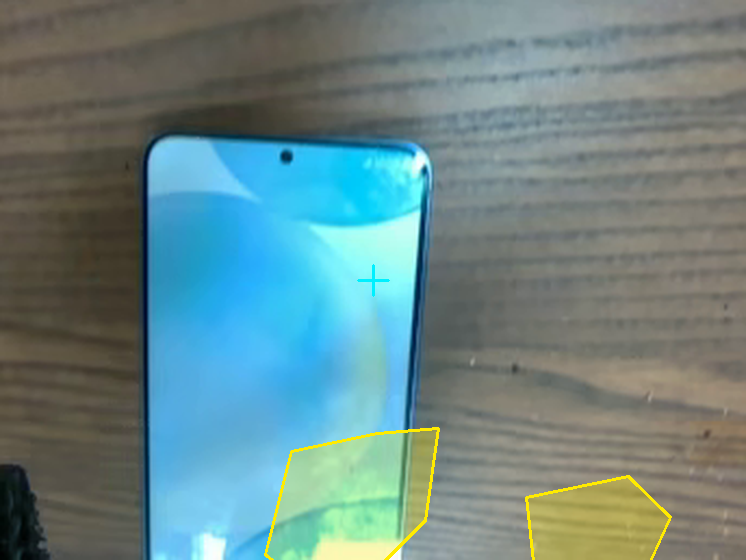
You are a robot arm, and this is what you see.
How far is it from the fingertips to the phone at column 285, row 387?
Around 4 inches, I'd say.
